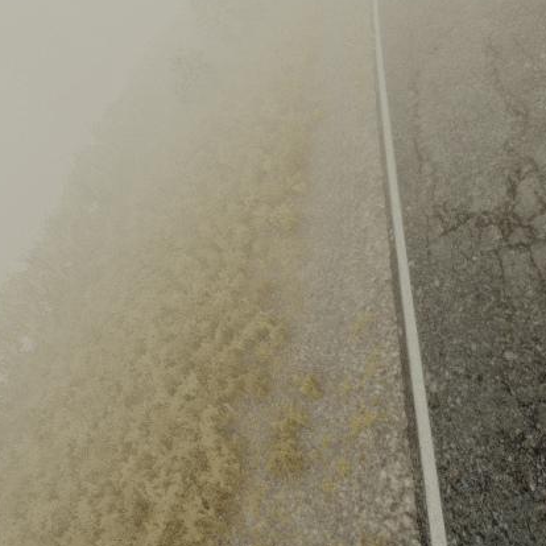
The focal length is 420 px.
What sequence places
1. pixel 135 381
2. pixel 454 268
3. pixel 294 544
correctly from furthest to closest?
pixel 135 381
pixel 454 268
pixel 294 544

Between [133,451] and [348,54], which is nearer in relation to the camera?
[133,451]

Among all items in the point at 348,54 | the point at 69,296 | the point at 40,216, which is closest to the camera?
the point at 348,54

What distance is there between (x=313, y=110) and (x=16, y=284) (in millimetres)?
14983

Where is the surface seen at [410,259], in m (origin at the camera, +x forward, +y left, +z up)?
(7.51, -2.34, 0.28)

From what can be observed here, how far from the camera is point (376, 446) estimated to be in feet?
20.7

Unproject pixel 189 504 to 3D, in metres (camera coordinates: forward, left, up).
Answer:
(7.29, 1.43, -3.81)

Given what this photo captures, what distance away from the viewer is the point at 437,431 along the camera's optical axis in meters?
5.80

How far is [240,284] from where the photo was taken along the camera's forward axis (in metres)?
10.2

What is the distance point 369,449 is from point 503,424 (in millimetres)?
1788

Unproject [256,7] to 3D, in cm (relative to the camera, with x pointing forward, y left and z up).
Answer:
(2131, 91, 1420)

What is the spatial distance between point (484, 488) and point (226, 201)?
9164 mm

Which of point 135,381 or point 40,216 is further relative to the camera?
point 40,216

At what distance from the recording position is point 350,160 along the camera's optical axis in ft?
34.1

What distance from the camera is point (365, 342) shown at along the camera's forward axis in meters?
7.32

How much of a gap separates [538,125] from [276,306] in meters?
5.72

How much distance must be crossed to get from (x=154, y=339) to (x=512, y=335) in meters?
7.67

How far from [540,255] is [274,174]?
7.49 meters

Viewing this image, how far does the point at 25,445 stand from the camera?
37.1 ft

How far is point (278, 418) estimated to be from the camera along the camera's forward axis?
24.5ft

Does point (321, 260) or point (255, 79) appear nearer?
point (321, 260)
